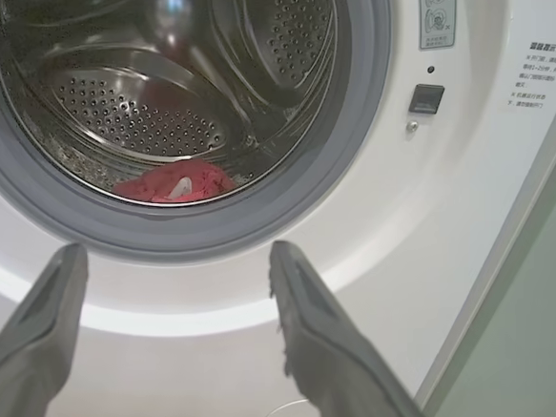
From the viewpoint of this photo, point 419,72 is 37 cm away.
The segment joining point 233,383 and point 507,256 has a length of 30 cm.
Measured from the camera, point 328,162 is 40 cm away.
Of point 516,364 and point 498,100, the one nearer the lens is point 498,100.
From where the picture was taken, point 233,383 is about 51 cm away.
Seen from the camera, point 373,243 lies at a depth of 44 cm.
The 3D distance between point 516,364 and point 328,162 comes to 34 cm.
